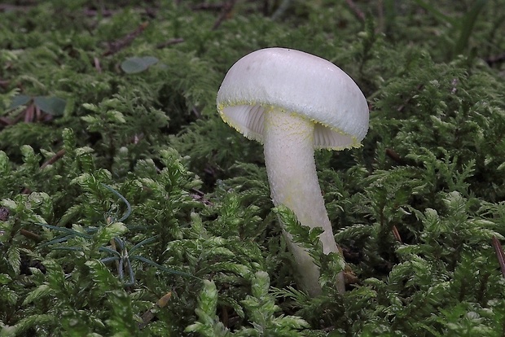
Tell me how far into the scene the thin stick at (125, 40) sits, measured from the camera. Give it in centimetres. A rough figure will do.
33 centimetres
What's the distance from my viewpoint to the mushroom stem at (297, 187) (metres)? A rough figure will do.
0.21 metres
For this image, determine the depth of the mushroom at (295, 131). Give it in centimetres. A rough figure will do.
21 centimetres
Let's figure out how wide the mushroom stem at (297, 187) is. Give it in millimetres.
14 millimetres
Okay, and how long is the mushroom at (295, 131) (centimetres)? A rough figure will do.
7 centimetres
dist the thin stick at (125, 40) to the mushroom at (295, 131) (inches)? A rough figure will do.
6 inches
